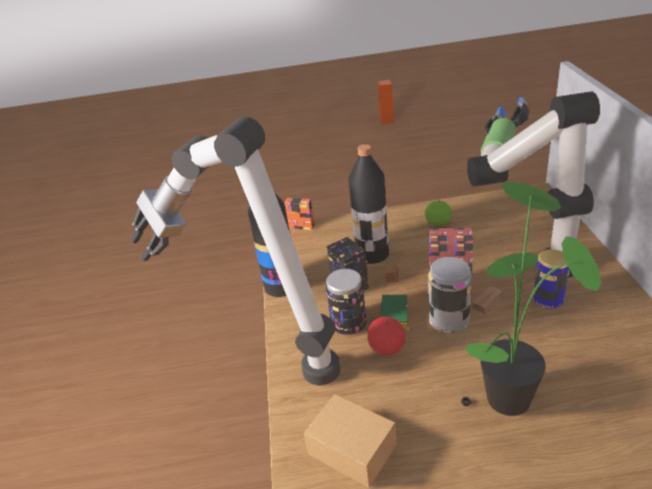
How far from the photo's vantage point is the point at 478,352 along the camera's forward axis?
90.7cm

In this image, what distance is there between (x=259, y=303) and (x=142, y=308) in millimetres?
578

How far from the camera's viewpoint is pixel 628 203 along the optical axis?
132.3 centimetres

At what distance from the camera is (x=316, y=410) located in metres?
1.143

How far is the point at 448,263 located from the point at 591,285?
38.0cm

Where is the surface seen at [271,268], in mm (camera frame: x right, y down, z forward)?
(-129, 56, 1380)

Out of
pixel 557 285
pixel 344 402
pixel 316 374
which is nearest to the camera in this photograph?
pixel 344 402

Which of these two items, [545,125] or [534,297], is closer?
[545,125]

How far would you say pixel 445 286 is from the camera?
119.4cm

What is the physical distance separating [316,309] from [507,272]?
36.4cm

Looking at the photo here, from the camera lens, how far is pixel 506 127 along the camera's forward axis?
1.419 m

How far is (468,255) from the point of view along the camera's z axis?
1270 millimetres

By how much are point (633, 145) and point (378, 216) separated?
583 mm

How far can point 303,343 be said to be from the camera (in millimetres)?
1138

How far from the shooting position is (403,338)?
120.8 cm

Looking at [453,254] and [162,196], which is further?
[453,254]

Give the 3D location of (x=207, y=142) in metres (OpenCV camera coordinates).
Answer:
(-0.206, -0.176, 1.003)

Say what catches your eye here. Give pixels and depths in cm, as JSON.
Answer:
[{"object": "sponge", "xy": [395, 308], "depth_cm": 131.0}, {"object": "jar", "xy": [450, 294], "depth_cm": 120.0}, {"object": "box", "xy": [300, 214], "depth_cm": 163.2}]
